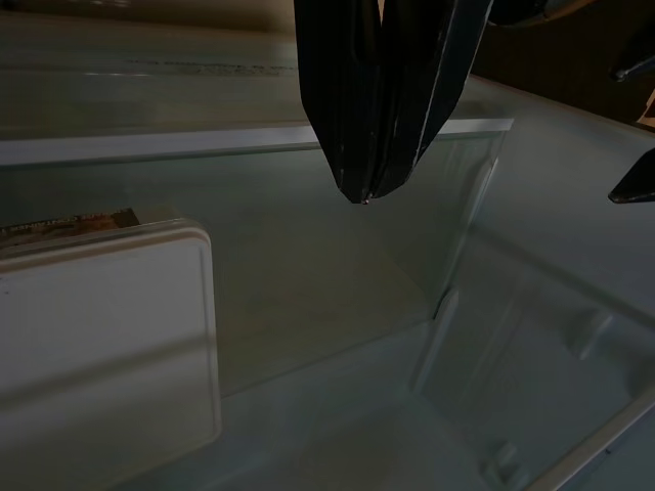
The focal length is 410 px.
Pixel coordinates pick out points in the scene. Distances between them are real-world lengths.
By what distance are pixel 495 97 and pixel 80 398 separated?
418mm

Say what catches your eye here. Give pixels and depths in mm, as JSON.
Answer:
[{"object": "container", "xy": [92, 348], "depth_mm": 207}]

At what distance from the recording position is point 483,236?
17.12 inches

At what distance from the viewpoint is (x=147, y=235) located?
19.5 cm

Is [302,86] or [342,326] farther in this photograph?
[342,326]

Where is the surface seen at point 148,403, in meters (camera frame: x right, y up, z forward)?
(-0.113, -0.096, 0.254)

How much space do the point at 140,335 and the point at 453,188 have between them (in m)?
0.329

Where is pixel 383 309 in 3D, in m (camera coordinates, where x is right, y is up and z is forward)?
(0.064, -0.066, 0.470)

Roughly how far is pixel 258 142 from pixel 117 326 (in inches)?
5.28

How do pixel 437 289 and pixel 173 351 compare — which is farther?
pixel 437 289

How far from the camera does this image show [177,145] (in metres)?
0.227

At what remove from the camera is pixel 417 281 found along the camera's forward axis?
0.482 meters

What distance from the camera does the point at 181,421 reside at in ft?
0.934

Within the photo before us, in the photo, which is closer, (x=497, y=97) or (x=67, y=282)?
(x=67, y=282)

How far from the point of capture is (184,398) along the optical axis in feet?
0.897

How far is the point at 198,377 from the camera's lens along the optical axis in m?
0.270

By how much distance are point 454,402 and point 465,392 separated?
26 millimetres

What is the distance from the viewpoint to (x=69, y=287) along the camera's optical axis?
18.2cm
